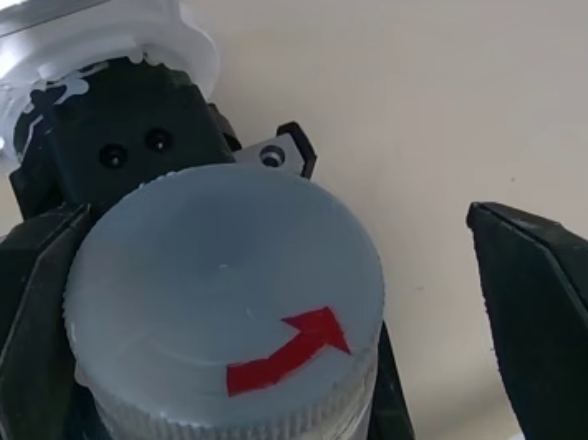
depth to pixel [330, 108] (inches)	13.5
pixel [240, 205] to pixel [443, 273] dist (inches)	7.2
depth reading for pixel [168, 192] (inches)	4.4
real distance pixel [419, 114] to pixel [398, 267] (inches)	3.7
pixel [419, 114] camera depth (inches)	13.2
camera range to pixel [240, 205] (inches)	4.3
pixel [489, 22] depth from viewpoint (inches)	15.0
